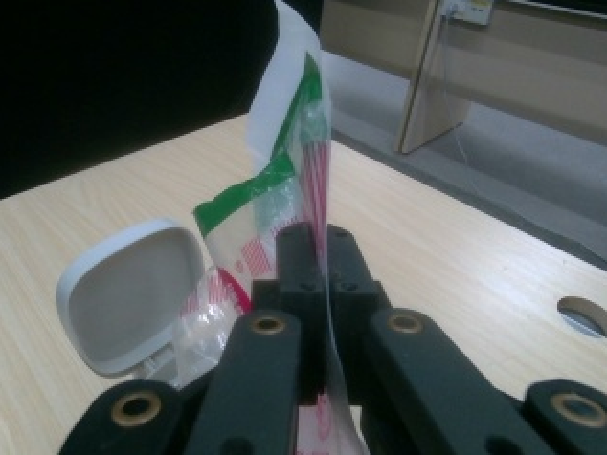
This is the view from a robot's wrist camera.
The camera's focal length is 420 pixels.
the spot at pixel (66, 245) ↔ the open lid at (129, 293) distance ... 28.3 cm.
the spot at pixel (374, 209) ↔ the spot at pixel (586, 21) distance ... 128.5 cm.
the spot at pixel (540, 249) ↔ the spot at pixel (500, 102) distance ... 131.3 cm.
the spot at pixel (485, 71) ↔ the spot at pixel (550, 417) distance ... 176.7 cm.
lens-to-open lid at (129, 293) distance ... 19.5 cm.
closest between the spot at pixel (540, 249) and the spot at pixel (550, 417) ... The spot at pixel (550, 417).
